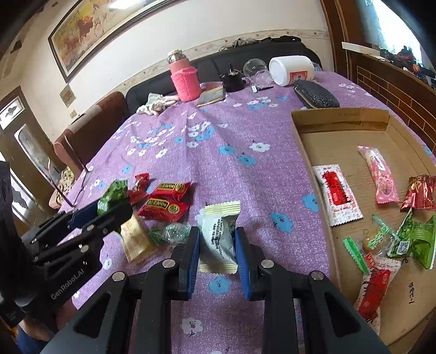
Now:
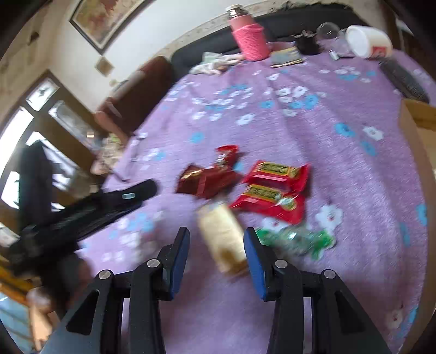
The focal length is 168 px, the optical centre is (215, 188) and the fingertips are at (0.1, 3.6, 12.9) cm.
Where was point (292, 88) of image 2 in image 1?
[201, 123]
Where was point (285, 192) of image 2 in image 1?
[171, 201]
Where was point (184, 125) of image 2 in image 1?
[120, 160]
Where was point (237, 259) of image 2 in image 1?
[139, 251]
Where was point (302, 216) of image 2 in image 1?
[184, 218]
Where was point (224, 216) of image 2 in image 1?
[134, 222]
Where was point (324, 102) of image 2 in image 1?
[218, 132]
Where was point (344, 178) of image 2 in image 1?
[223, 187]
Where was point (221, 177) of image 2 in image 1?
[134, 196]
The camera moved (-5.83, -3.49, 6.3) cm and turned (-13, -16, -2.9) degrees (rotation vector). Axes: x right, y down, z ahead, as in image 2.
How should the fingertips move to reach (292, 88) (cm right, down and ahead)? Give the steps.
Match in image 1: (201, 123)
Lens distortion: too large to triangulate
Estimated depth ~ 20.8 cm
Right of the camera ~ 12.1 cm
Down from the camera ~ -15.7 cm
Offset = (right, down, depth) - fingertips = (12.1, -15.7, 20.8) - (0.1, 3.6, 12.9) = (12.0, -19.3, 7.9) cm
Between the fingers? no
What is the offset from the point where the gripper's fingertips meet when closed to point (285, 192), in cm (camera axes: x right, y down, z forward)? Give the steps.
Match in image 1: (171, 201)
Lens distortion: too large to triangulate
Estimated depth ~ 14.1 cm
Right of the camera ~ 6.3 cm
Down from the camera ~ 0.4 cm
Offset = (right, down, depth) - fingertips = (6.3, 0.4, 14.1) - (0.1, 3.6, 12.9) = (6.2, -3.2, 1.2) cm
Between the fingers? no
